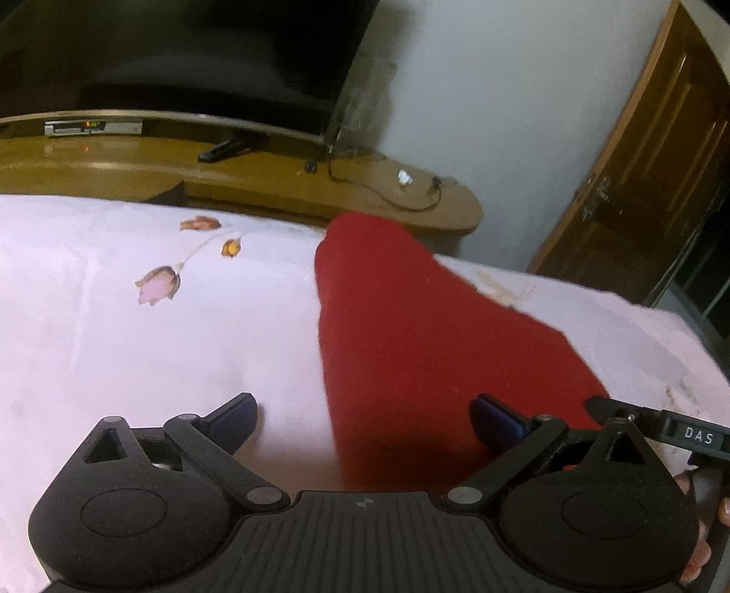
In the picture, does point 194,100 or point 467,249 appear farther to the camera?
point 467,249

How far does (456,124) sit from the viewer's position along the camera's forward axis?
0.860m

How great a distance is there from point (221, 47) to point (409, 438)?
0.677 meters

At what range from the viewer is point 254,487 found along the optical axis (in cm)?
6.4

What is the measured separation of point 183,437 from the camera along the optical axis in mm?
81

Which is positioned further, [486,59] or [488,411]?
[486,59]

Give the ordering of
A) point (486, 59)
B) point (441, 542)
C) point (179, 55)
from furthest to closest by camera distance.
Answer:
point (486, 59), point (179, 55), point (441, 542)

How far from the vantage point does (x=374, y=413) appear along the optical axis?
0.143 m

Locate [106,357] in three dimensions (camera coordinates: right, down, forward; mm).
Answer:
(-128, 21, 131)

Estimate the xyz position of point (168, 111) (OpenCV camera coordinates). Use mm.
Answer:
(-385, -396, 492)

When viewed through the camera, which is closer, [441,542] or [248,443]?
[441,542]

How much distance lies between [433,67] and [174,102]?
657 millimetres

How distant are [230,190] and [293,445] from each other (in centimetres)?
47.0

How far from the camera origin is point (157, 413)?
12.6 cm

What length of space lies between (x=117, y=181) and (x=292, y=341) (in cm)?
49.4

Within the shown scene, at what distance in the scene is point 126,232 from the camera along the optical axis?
20.0cm

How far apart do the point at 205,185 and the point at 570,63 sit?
43.65 inches

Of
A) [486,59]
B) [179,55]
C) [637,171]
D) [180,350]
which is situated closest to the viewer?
[180,350]

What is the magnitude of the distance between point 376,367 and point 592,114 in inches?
49.87

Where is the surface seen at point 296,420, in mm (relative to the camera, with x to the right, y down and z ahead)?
(-33, 49, 153)

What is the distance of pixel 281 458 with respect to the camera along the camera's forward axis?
0.137m

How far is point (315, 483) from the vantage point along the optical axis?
135mm

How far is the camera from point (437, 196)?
79.5 centimetres
